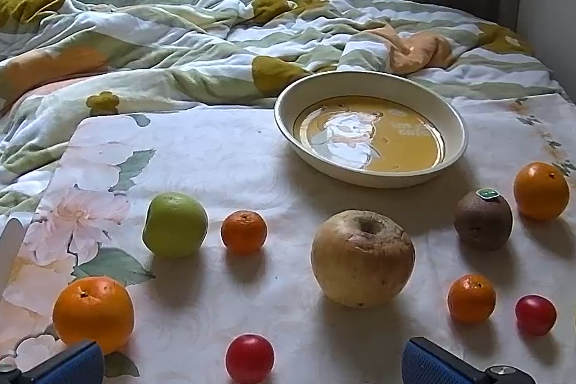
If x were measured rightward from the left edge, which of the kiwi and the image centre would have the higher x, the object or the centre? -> the object
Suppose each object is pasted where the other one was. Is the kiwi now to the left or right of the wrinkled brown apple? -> left
